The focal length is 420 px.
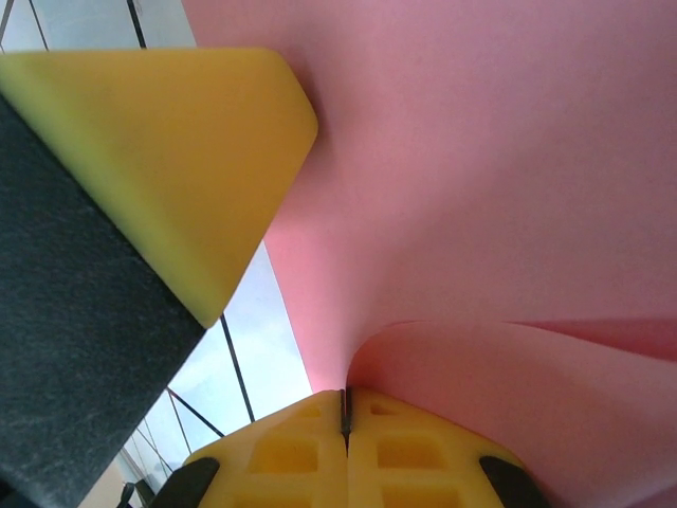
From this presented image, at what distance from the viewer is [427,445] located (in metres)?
0.070

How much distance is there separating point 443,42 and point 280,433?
0.211 ft

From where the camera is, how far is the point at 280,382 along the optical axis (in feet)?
0.396

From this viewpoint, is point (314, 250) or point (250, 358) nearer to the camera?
point (314, 250)

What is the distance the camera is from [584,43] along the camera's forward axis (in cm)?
4.2

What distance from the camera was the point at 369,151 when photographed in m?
0.067

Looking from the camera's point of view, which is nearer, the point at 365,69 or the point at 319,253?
the point at 365,69

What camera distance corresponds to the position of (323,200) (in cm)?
8.0

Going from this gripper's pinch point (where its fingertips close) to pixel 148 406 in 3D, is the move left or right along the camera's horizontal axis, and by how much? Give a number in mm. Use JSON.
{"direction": "left", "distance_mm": 26}

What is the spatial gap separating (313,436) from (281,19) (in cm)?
7.1

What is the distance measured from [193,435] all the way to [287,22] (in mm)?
215

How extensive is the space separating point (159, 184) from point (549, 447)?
0.211 ft

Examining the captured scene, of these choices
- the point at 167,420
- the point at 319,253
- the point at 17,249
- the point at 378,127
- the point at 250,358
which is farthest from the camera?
the point at 167,420

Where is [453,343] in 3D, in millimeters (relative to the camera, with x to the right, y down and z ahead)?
(19, 14, 68)

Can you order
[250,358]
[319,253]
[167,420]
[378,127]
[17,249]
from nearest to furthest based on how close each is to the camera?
[17,249], [378,127], [319,253], [250,358], [167,420]

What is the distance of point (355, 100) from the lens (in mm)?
66

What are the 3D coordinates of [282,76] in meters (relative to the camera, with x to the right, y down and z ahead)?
(-0.009, -0.029, 0.066)

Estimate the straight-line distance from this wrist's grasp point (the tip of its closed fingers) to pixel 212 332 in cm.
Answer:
7.3

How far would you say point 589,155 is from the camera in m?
0.045

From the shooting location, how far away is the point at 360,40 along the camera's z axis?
0.200ft

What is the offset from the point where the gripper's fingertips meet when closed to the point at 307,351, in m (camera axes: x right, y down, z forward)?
(-0.010, -0.011, 0.010)

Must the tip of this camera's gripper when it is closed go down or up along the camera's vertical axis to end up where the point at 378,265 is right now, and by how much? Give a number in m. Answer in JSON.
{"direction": "up", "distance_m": 0.033}

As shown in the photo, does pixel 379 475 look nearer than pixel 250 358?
Yes

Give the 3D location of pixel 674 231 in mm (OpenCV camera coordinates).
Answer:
(34, -3, 42)

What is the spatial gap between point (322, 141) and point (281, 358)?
65 mm

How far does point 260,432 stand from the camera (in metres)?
0.072
